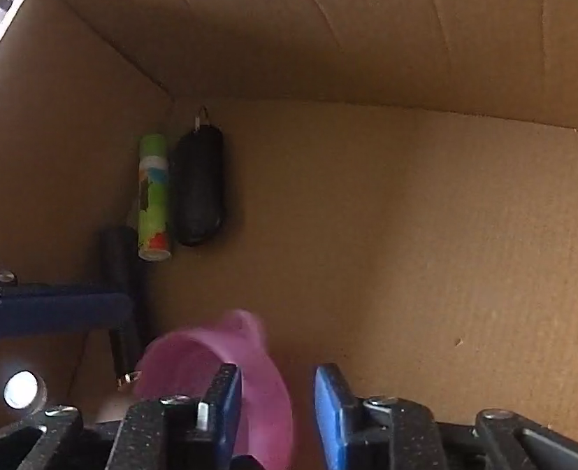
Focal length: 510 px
> Between the spot at pixel column 360, row 349 and the spot at pixel column 493, row 419, which is further from where the shot was taken?
spot at pixel column 360, row 349
> The spot at pixel column 293, row 50 is how far from the camera? [cm] Just the number.
22.6
> I'd like the distance from the camera to the spot at pixel column 545, row 410. [cm] Just the number.
17.7
> Estimate depth: the spot at pixel column 307, row 445. [cm] Just the number.
20.6
> What's the depth of the spot at pixel column 55, row 148 in this frame? [cm] Just the number.
23.8
